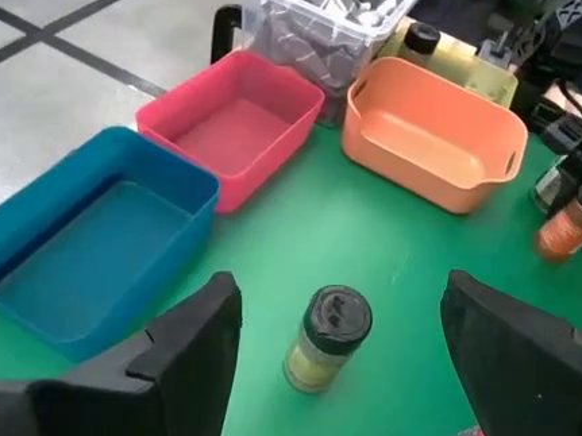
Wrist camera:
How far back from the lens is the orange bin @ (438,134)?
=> About 58.7cm
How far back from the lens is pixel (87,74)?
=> About 191.1cm
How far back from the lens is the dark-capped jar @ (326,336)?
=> About 28.6cm
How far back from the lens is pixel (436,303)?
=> About 44.2cm
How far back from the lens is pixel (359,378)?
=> About 38.1cm
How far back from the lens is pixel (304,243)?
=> About 45.9cm
